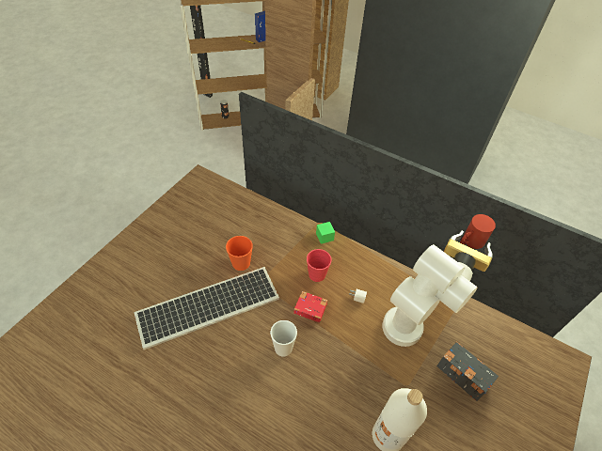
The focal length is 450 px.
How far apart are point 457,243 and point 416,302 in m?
0.237

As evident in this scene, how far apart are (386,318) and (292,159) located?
89.2 cm

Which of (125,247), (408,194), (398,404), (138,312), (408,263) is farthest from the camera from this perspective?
(408,263)

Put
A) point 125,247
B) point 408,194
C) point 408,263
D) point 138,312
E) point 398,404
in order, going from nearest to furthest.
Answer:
point 398,404 → point 138,312 → point 125,247 → point 408,194 → point 408,263

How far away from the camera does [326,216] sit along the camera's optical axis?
2.129m

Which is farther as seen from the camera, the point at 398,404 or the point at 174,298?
the point at 174,298

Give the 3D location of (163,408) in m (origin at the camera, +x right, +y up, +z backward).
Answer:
(-0.376, -0.500, -1.223)

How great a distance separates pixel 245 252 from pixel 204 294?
200mm

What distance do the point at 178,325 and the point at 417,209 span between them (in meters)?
1.007

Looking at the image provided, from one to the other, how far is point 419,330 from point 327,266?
0.341 metres

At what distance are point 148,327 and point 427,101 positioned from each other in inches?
74.71

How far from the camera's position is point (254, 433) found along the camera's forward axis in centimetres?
119.0

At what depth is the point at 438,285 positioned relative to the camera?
1197 millimetres

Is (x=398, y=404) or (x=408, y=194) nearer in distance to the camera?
(x=398, y=404)

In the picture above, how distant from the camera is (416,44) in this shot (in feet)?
7.536

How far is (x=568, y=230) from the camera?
4.865ft

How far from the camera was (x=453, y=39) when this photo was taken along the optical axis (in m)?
2.181

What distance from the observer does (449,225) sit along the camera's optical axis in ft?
5.749

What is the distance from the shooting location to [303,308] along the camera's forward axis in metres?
1.400

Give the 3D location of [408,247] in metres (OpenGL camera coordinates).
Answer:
(0.472, -0.097, -1.964)

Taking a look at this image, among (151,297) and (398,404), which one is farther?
(151,297)

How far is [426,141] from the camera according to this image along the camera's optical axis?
8.705 ft

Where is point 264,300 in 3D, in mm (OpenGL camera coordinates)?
(-116, -239, -1431)
